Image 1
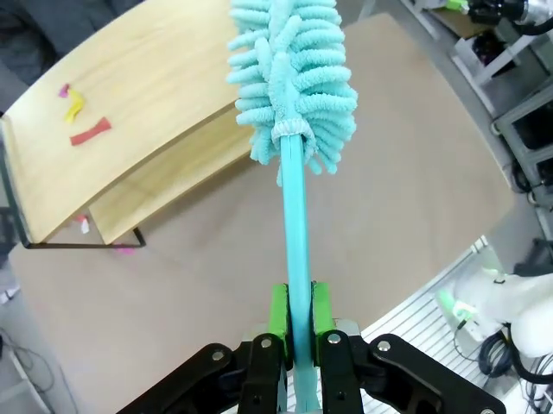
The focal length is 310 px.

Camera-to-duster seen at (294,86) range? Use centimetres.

about 12.1 cm

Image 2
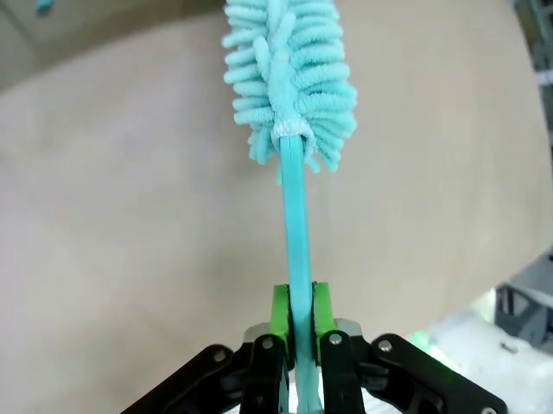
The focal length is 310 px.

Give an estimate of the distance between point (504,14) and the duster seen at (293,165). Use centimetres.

about 53.9 cm

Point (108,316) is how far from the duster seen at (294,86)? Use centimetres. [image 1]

about 67.5 cm

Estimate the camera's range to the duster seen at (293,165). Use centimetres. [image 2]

about 12.6 cm

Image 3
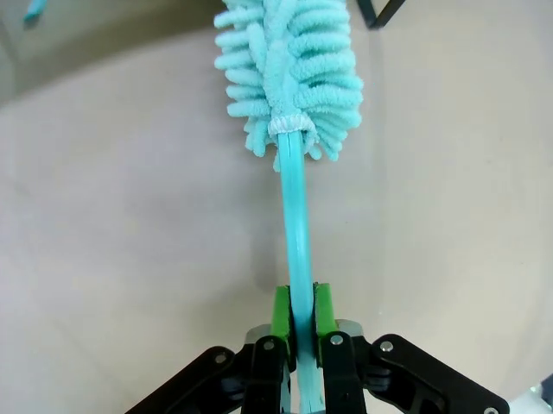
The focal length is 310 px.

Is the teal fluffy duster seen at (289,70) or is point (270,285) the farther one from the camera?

point (270,285)

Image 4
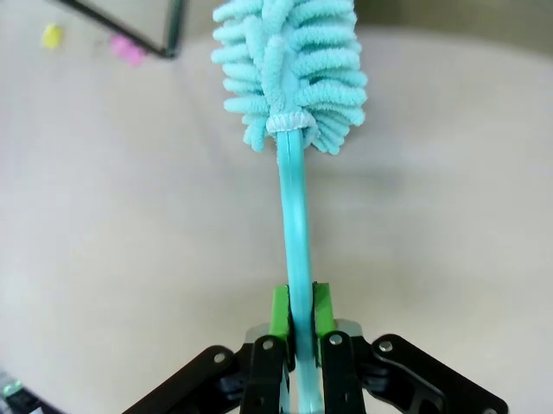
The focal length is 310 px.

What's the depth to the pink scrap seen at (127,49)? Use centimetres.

about 20.8 cm

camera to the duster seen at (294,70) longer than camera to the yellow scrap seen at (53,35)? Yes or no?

no

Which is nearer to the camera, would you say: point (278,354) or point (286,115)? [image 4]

point (278,354)

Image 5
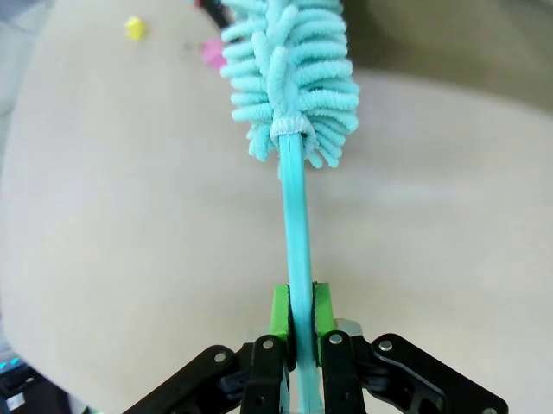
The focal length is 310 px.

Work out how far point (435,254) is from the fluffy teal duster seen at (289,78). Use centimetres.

about 18.0 cm

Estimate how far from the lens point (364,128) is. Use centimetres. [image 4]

about 18.1 cm

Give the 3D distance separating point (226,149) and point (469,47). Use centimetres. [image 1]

about 185.5 cm

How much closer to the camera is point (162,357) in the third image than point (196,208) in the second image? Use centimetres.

7.9 cm

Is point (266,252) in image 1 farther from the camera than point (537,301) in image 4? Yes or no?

yes

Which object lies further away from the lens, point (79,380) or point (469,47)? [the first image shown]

point (469,47)

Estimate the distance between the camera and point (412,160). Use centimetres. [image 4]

about 17.8 cm

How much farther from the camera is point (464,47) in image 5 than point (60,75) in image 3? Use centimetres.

2.9 cm

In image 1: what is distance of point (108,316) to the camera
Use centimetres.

about 59.8 cm

